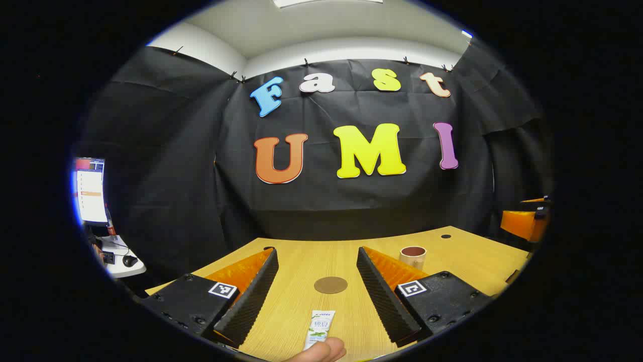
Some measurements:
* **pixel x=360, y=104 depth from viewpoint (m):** 0.801
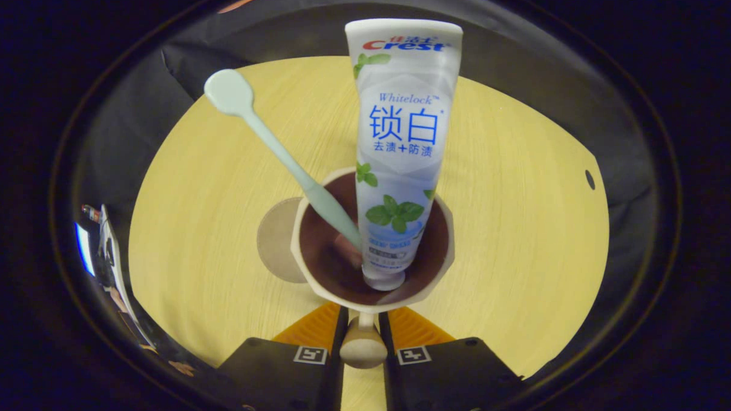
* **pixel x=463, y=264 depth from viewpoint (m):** 0.163
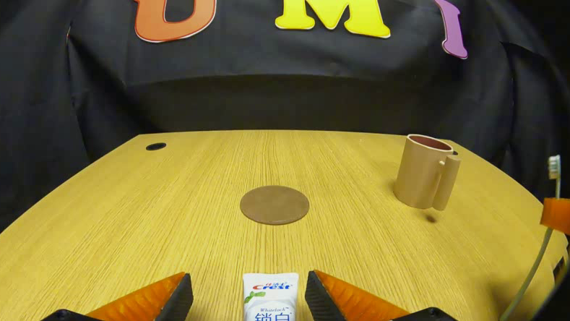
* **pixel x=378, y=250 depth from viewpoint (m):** 0.212
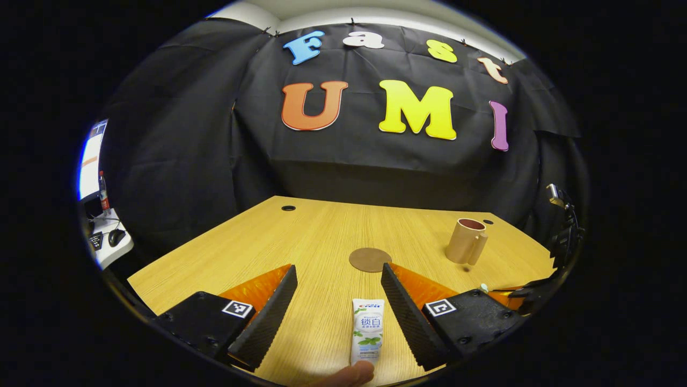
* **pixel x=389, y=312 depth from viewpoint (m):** 0.182
